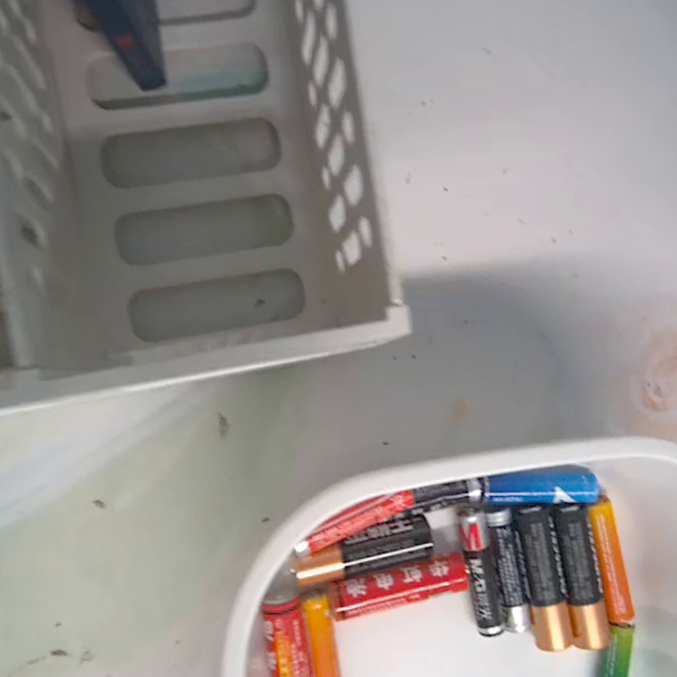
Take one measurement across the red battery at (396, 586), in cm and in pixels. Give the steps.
True size ≈ 4.6 cm
Opposite edges: (335, 602), (465, 570)
Apparent size = √((465 - 335)² + (602 - 570)²) = 134 px
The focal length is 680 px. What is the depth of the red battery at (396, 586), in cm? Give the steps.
Depth = focal length · true size / apparent size = 680 · 4.6 / 134 = 23.3 cm
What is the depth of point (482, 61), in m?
0.246
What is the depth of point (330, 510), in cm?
17.7
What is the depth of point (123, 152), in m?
0.222
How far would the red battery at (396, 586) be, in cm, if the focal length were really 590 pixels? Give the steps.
Depth = focal length · true size / apparent size = 590 · 4.6 / 134 = 20.3 cm
